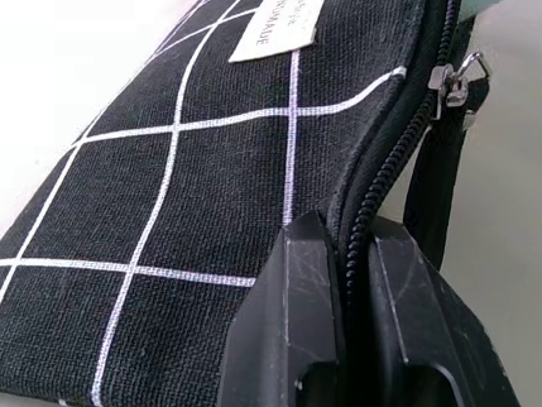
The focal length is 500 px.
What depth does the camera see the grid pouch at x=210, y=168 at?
12.6 centimetres.
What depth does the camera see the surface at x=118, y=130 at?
15.0 centimetres.
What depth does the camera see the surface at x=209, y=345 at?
9.7 centimetres.
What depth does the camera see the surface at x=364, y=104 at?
10.6 centimetres.
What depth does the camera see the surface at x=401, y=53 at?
10.8 centimetres.
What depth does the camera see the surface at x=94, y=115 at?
17.1 centimetres.
